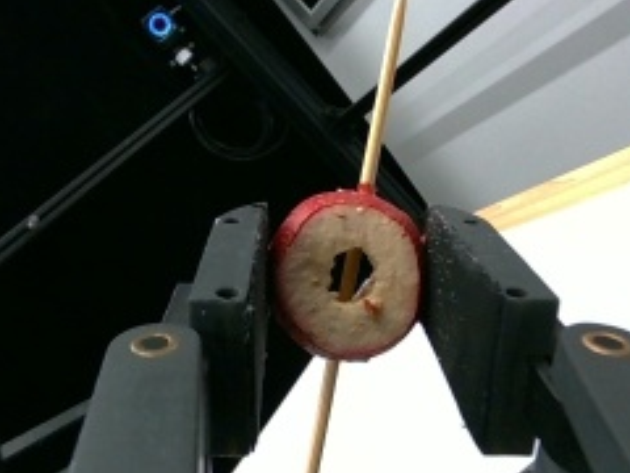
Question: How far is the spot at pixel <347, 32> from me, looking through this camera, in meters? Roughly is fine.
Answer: The estimated depth of the spot at pixel <347, 32> from the camera is 1.64 m.

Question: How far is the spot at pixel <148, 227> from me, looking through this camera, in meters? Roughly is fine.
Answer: The estimated depth of the spot at pixel <148, 227> from the camera is 1.35 m.

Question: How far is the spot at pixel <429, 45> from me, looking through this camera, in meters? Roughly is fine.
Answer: The estimated depth of the spot at pixel <429, 45> from the camera is 1.24 m.

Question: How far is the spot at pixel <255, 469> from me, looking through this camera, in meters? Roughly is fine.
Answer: The estimated depth of the spot at pixel <255, 469> from the camera is 0.49 m.

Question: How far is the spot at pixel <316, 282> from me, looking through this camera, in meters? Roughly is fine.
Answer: The estimated depth of the spot at pixel <316, 282> from the camera is 0.10 m.

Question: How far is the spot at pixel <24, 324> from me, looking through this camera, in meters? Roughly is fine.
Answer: The estimated depth of the spot at pixel <24, 324> from the camera is 1.17 m.

